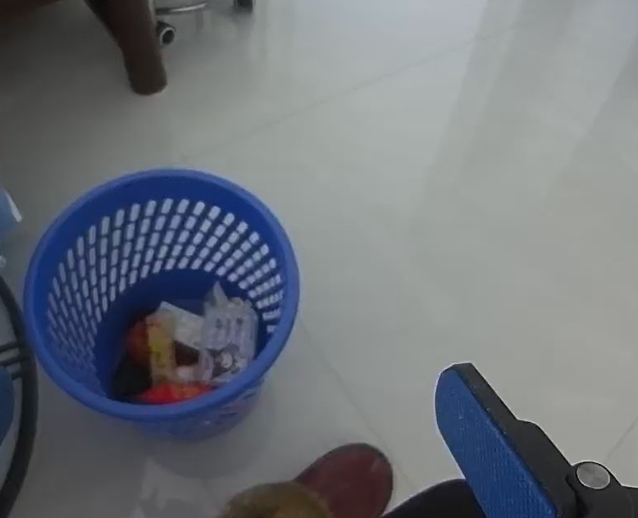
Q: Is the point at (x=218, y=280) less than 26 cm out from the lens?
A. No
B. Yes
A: A
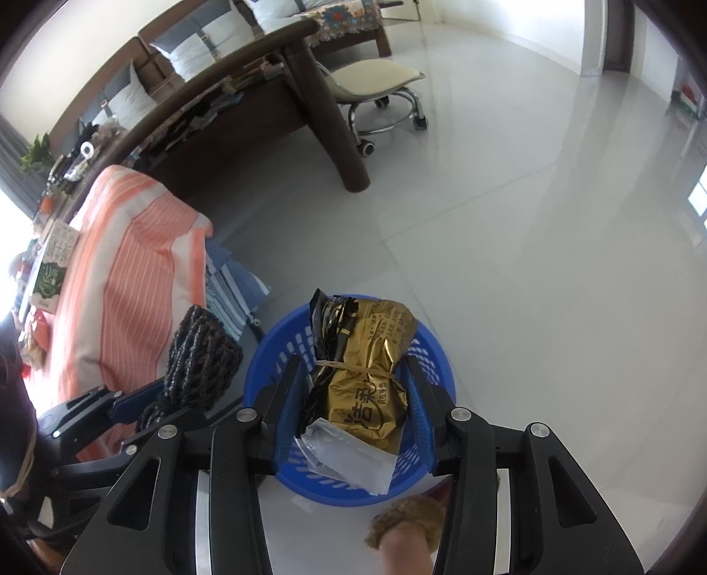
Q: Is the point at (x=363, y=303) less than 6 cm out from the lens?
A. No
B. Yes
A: A
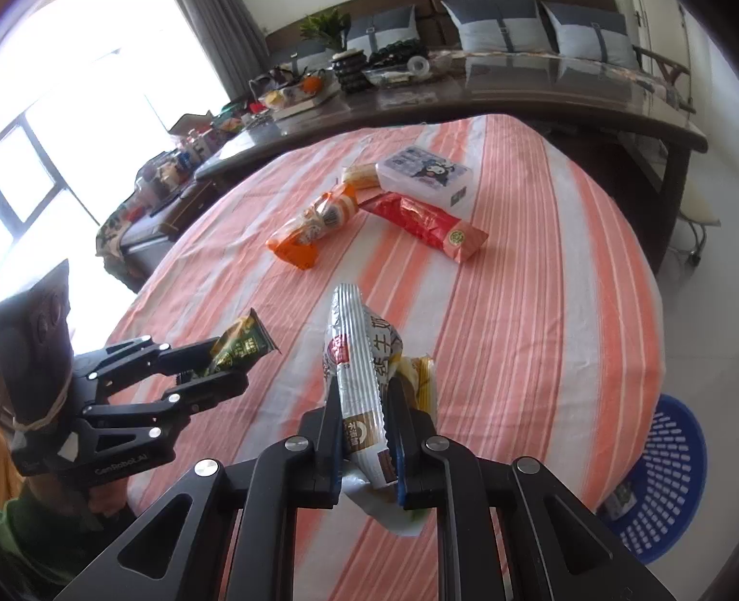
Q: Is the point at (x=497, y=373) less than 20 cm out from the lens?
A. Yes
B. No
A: A
